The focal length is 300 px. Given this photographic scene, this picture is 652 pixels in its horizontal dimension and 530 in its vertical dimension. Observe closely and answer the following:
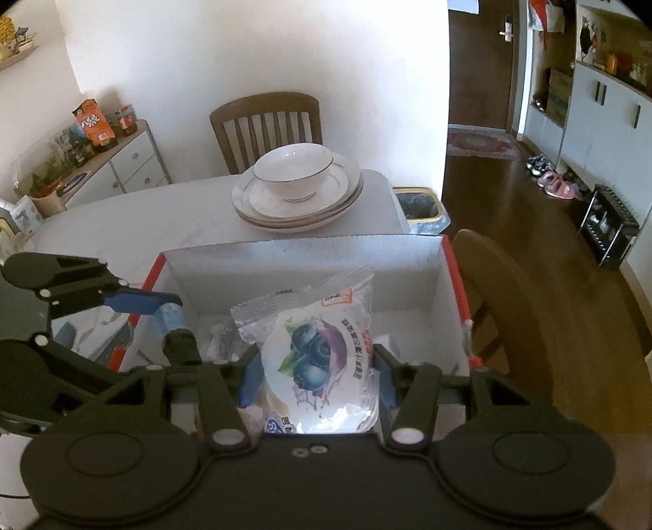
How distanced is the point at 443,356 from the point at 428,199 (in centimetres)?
112.7

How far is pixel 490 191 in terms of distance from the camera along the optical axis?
5.610 ft

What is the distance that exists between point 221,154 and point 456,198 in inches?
53.71

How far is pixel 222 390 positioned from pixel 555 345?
300mm

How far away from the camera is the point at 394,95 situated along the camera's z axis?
96.3cm

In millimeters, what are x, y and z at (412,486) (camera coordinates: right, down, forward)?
(16, 37, 42)

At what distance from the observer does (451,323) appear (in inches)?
8.53

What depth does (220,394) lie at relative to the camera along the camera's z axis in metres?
0.07

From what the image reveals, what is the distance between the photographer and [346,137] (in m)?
1.12

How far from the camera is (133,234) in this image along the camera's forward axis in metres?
0.52

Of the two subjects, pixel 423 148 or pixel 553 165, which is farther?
pixel 553 165

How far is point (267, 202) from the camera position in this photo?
438 mm

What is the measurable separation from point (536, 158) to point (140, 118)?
2.61 metres

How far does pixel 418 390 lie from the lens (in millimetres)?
77

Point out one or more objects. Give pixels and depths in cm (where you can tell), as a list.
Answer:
- clear snack packet (318,346)
- bin (417,206): 122.8 cm
- bottle (175,328): 17.8 cm
- bowl (293,173): 41.3 cm

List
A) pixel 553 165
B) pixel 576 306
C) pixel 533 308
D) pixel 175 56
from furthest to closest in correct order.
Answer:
pixel 553 165
pixel 576 306
pixel 175 56
pixel 533 308

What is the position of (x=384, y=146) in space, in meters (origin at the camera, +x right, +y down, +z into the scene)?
(0.265, -0.532, 1.134)

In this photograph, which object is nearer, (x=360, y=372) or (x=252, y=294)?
(x=360, y=372)
